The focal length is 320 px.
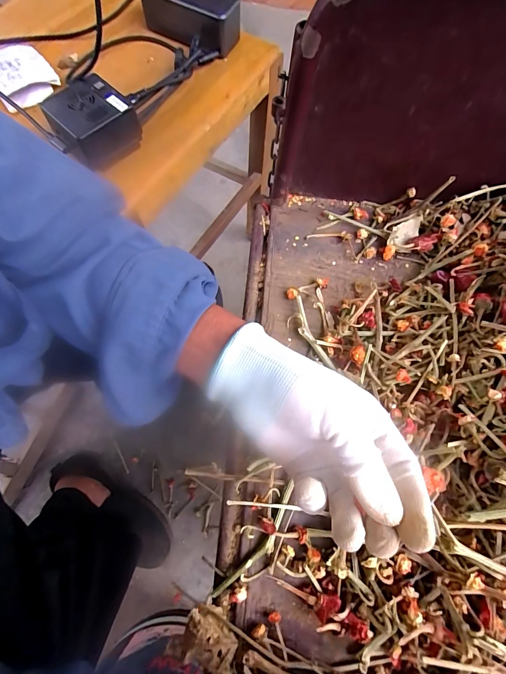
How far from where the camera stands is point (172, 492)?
2.169ft

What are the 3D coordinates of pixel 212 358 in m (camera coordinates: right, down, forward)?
(-0.029, 0.015, 0.232)

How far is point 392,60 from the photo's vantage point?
0.818ft

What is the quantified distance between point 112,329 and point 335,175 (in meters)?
0.299

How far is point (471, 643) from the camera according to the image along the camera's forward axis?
8.28 inches

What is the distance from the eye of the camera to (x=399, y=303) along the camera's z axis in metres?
0.332

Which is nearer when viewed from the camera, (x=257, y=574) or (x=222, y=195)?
(x=257, y=574)

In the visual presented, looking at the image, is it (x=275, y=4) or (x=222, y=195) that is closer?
(x=222, y=195)

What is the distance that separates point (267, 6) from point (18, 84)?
45.83 inches

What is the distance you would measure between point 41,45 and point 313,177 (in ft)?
1.366

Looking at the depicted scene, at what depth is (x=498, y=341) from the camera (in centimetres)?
27.0

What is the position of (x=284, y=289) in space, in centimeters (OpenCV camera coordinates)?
(3.4, -5.2, 35.0)

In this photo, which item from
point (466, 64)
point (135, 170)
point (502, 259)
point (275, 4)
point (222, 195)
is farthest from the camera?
point (275, 4)

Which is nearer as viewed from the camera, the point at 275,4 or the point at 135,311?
the point at 135,311

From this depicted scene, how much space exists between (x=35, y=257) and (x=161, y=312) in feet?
0.365

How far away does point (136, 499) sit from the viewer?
640 mm

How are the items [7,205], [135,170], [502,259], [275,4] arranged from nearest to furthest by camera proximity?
[7,205] → [502,259] → [135,170] → [275,4]

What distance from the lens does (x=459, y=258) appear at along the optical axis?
33.5 centimetres

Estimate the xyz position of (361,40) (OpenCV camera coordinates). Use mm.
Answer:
(78, -215, 233)

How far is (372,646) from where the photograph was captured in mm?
236

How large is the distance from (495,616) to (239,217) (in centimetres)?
83.5

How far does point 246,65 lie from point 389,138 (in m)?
0.269

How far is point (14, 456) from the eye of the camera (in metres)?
0.652
